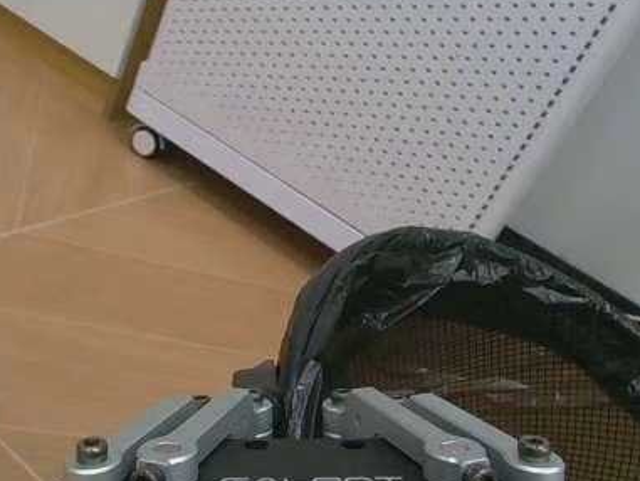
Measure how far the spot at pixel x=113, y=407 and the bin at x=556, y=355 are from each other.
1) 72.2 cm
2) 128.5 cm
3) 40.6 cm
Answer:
3
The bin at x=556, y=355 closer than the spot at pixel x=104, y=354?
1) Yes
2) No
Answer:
1
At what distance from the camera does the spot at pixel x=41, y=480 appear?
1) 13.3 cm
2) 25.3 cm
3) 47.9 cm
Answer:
3
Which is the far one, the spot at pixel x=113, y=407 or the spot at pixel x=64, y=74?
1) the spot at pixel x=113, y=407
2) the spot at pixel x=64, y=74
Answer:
2
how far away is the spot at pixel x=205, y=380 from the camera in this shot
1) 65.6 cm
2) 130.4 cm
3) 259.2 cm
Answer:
1
